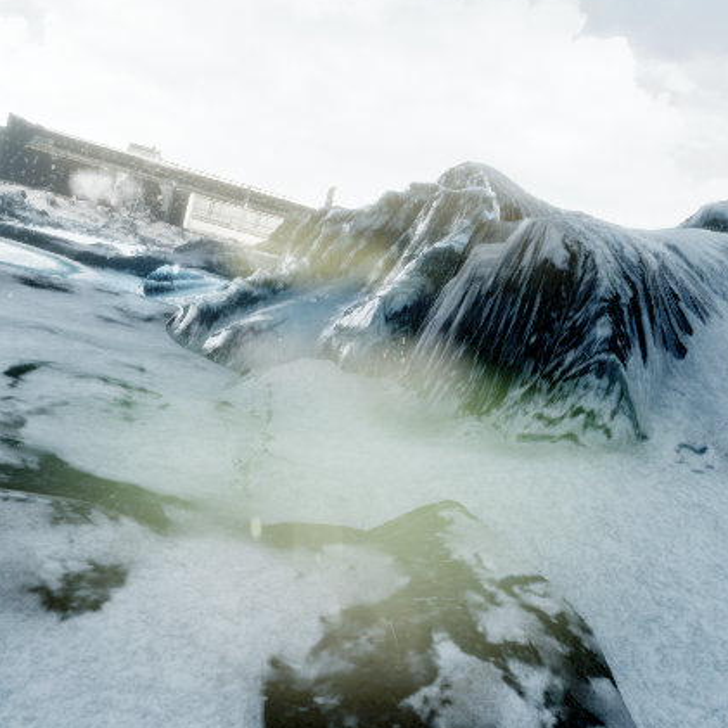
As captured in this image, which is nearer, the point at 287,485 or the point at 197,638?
the point at 197,638

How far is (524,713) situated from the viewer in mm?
2622

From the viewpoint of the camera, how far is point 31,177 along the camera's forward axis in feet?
121

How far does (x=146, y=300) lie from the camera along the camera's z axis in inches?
464

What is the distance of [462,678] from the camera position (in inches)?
106

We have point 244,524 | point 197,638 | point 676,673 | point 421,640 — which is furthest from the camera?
point 244,524

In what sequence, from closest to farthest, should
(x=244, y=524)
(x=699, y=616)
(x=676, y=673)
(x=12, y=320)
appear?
(x=676, y=673) < (x=699, y=616) < (x=244, y=524) < (x=12, y=320)

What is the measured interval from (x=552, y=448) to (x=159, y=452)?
11.6 feet

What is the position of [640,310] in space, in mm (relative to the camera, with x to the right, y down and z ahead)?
(2890, -596, 5996)

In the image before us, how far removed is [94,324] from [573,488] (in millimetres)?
7951

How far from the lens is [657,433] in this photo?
526 centimetres

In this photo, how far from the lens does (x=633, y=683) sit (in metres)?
3.01

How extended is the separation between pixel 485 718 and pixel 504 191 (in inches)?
385

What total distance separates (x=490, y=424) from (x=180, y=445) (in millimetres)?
3128

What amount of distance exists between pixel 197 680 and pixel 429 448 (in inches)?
137

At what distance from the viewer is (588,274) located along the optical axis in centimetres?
600

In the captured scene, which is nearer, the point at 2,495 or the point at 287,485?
the point at 2,495

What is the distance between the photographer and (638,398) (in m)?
5.49

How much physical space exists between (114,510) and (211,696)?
137cm

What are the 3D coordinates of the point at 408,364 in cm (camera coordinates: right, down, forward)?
(58, -3, 749)

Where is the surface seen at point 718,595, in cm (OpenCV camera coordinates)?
(208, 134, 359)

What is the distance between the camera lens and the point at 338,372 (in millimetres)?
7832

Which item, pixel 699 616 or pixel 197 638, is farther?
pixel 699 616
